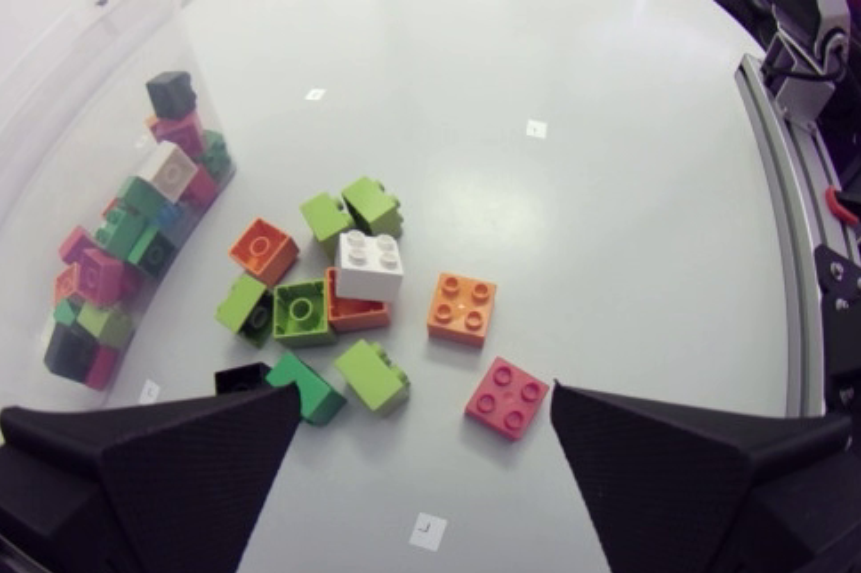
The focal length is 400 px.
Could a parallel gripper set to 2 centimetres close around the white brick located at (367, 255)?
No.

